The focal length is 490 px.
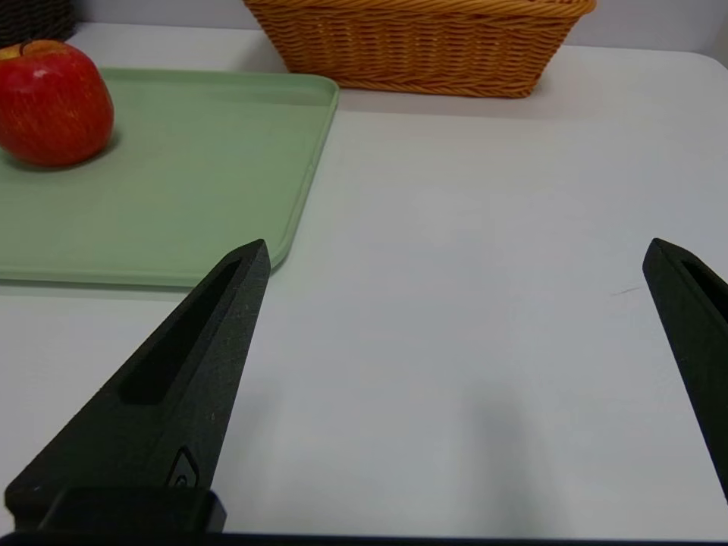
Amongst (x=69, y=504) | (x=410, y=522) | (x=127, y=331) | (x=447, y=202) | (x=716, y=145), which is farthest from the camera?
(x=716, y=145)

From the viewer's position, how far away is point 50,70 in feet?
1.06

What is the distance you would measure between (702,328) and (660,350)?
163mm

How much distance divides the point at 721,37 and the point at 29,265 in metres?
0.71

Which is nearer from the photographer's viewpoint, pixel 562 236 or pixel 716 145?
pixel 562 236

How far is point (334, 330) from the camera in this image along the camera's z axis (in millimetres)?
246

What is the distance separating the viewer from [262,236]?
0.30 meters

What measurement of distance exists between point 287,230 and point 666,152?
0.30 m

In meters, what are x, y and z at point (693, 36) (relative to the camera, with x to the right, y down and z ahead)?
(0.382, -0.275, 0.533)

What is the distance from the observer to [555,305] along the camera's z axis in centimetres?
25.1

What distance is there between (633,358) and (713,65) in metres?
0.46

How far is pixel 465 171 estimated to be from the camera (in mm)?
350

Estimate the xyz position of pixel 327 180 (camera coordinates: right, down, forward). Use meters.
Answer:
(-0.025, -0.064, 0.346)

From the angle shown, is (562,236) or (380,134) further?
(380,134)

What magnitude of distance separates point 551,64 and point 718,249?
0.31 metres

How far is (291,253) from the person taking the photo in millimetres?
290

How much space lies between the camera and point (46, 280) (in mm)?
278

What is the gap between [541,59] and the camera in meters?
0.40

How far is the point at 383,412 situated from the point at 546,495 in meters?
0.07

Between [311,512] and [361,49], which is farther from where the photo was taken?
[361,49]

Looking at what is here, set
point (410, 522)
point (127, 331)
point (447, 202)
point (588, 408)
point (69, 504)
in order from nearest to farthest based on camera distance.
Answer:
1. point (69, 504)
2. point (410, 522)
3. point (588, 408)
4. point (127, 331)
5. point (447, 202)

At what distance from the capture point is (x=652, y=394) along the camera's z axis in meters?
0.21

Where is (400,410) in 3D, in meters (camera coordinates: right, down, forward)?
(0.016, 0.059, 0.210)
